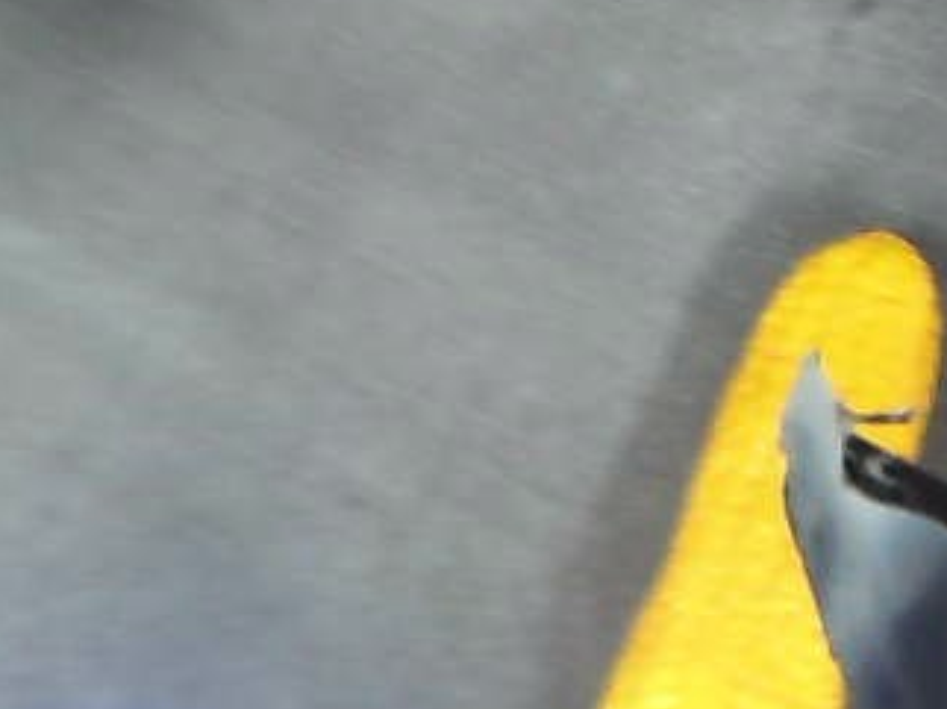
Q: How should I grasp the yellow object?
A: Close the gripper gently across its narrower width, away from the rounded tip, and lift it slowly.
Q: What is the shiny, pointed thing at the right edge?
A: It looks like part of the gripper, probably one of its fingers.
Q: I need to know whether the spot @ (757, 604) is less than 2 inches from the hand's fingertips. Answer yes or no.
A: no
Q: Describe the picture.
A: A blurry close-up shows a long yellow object with a rounded end on a plain grey surface, with part of a gripper in front of it at the lower right.
